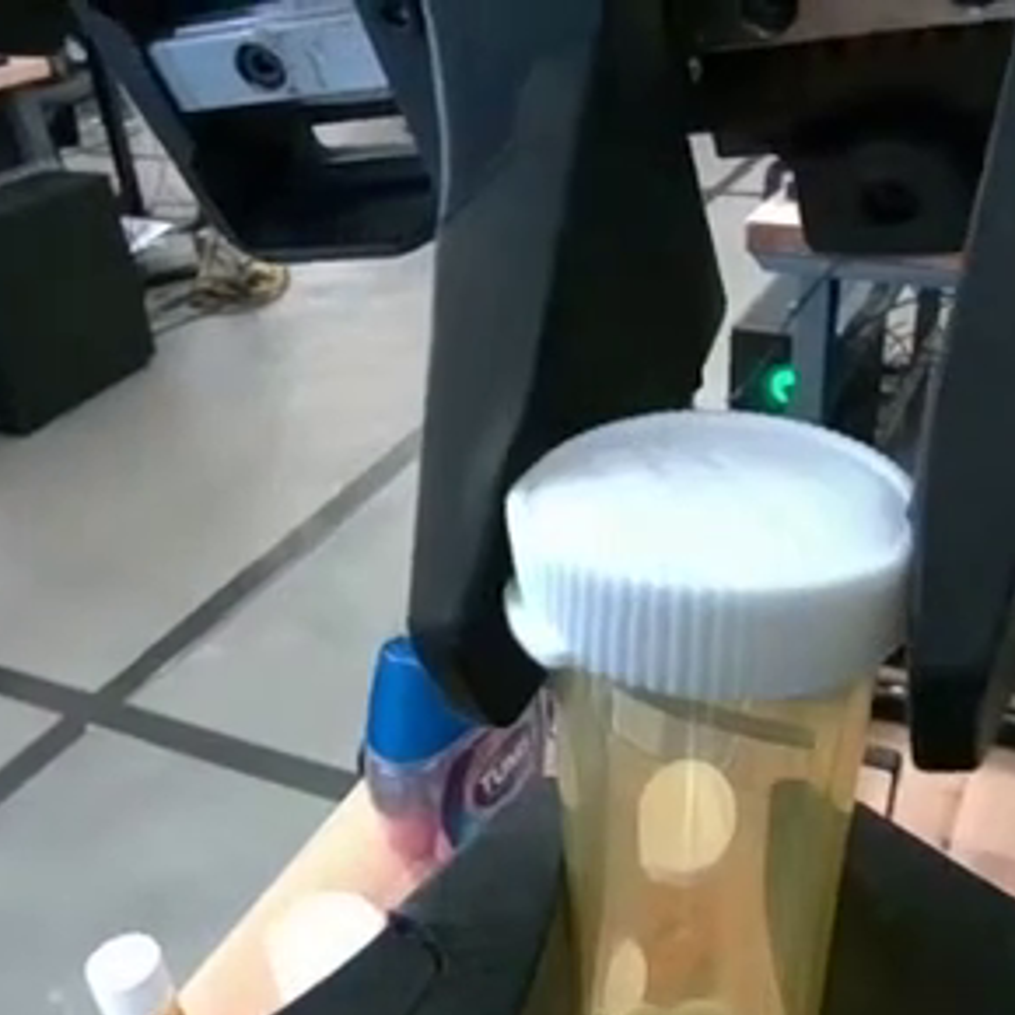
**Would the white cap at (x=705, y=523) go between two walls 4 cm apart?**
Yes

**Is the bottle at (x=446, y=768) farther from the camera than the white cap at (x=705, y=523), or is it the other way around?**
The bottle

